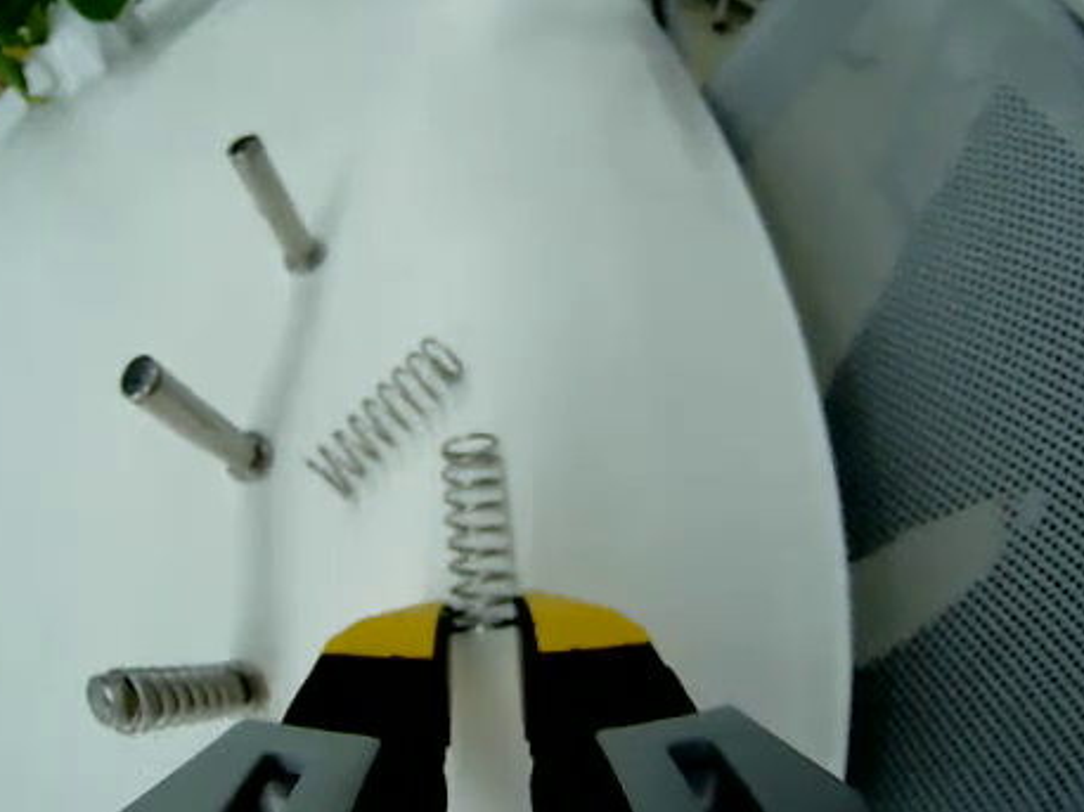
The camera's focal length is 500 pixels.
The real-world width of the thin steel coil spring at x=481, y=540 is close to 0.6 inches.
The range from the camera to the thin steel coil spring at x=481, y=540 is 5.1 inches.
